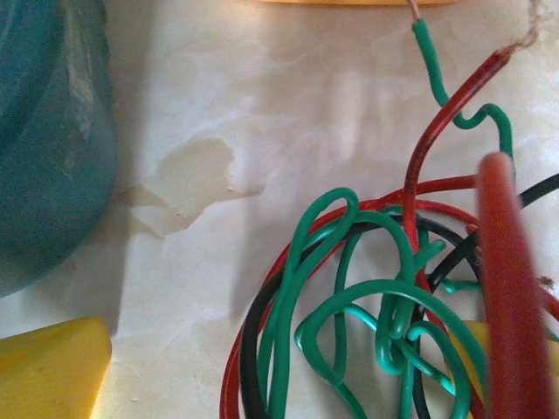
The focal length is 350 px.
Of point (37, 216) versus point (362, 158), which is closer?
point (37, 216)

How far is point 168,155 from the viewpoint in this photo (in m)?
0.115

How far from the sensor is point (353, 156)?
0.396 feet

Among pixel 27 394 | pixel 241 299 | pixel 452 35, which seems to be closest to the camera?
pixel 27 394

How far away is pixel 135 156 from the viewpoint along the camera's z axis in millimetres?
114

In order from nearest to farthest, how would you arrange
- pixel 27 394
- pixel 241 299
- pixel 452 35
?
pixel 27 394 → pixel 241 299 → pixel 452 35

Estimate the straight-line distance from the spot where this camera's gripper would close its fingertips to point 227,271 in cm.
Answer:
2.5

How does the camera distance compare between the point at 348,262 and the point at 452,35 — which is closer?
the point at 348,262

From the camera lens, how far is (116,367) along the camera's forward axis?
96 mm

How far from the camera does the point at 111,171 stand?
9.9cm

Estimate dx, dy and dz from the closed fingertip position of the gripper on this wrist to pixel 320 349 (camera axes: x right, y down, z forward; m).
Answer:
(0.013, 0.007, 0.009)

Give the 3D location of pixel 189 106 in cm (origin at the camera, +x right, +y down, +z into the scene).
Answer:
(-3.0, -3.7, 12.1)

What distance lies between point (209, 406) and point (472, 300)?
8.7 centimetres

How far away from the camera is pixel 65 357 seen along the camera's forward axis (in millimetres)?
76

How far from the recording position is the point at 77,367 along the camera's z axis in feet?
0.265

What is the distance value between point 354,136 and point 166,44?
0.078m

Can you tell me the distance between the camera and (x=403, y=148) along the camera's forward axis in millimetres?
123

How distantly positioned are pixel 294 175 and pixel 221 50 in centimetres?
5.7

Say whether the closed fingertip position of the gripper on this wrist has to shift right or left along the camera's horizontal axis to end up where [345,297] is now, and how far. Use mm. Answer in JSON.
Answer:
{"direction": "right", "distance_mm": 18}

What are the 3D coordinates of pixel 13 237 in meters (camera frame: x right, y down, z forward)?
(-0.051, 0.005, 0.067)

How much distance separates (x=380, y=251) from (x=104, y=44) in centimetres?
11.8

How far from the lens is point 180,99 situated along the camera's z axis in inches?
4.78

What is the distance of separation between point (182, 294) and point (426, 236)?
77 millimetres

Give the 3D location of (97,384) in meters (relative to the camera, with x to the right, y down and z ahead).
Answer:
(-0.046, 0.045, 0.089)

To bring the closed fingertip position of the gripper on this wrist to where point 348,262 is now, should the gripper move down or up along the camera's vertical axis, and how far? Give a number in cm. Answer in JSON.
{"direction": "up", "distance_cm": 1.9}

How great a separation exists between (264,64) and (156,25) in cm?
4.4
